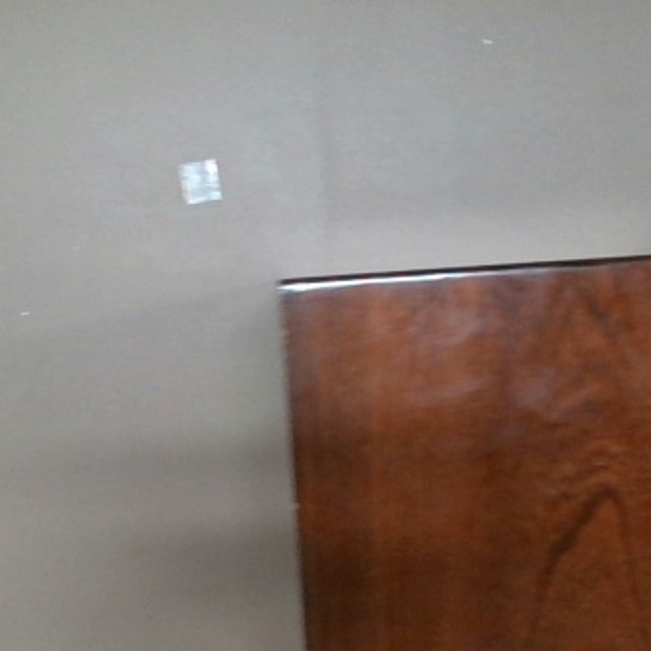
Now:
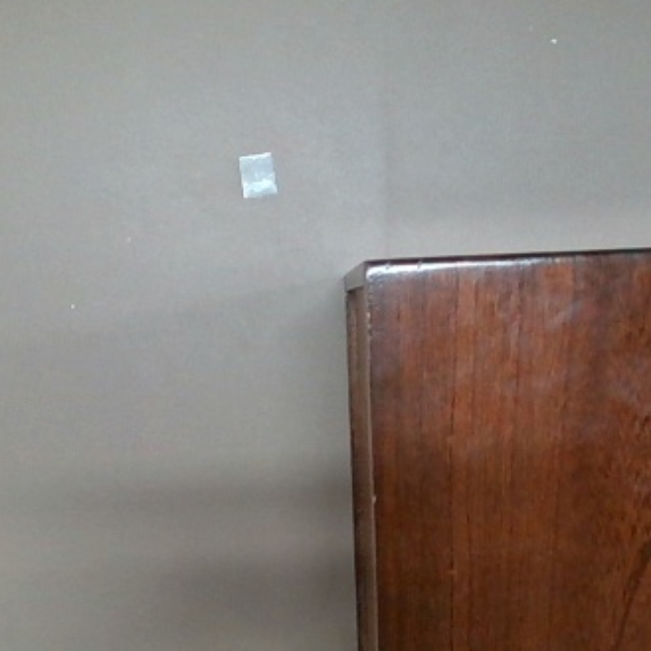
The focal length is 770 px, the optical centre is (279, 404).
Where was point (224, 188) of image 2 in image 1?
[168, 196]
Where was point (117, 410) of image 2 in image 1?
[72, 413]
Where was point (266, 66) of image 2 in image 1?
[205, 73]
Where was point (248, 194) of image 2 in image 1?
[192, 201]
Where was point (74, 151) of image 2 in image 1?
[20, 162]
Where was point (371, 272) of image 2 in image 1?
[283, 291]
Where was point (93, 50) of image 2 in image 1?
[35, 61]
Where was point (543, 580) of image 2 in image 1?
[458, 579]
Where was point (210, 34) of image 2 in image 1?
[149, 43]
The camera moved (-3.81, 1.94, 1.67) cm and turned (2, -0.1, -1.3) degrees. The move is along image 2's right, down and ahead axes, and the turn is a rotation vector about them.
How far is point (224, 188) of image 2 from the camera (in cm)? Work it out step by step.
In image 1: (168, 196)
Lens distortion: small
Corrected for the turn = (168, 196) rotated by (-2, 0.1, 1.3) degrees = (175, 222)
Shift in x = 175 - 224 = -49 px
Pixels from centre = 175 - 279 = -104 px
Depth = (focal length * move right - pixels from centre * move ahead) / shift = (770 * (-3.81) - (-104) * 1.67) / (-49) = (-2933.7 - (-173.68)) / (-49) = -2760.02 / (-49) = 56.3 cm
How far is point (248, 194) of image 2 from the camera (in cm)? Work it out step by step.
In image 1: (192, 201)
Lens distortion: small
Corrected for the turn = (192, 201) rotated by (-2, 0.1, 1.3) degrees = (198, 228)
Shift in x = 198 - 248 = -50 px
Pixels from centre = 198 - 279 = -81 px
Depth = (focal length * move right - pixels from centre * move ahead) / shift = (770 * (-3.81) - (-81) * 1.67) / (-50) = (-2933.7 - (-135.27)) / (-50) = -2798.43 / (-50) = 56.0 cm
